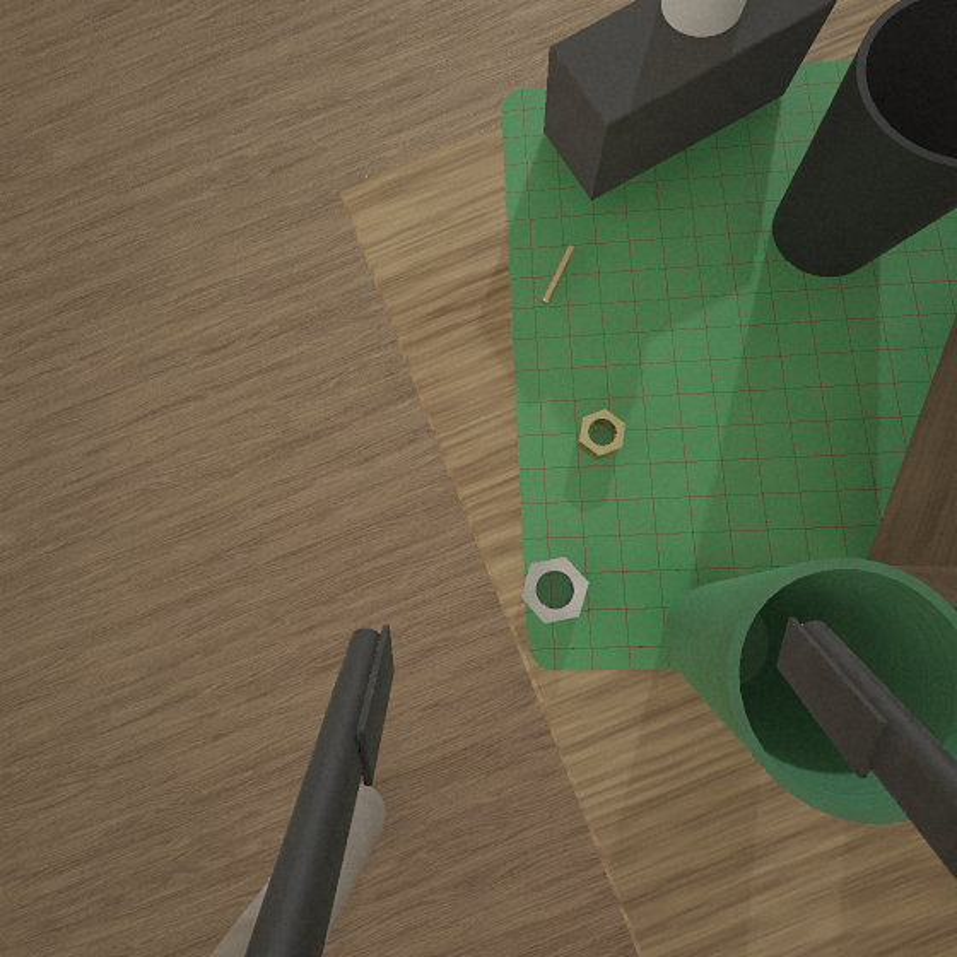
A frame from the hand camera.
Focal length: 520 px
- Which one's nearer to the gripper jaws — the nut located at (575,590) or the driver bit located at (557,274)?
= nut
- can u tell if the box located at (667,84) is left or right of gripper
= right
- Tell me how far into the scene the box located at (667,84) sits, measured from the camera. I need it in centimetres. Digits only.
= 22.2
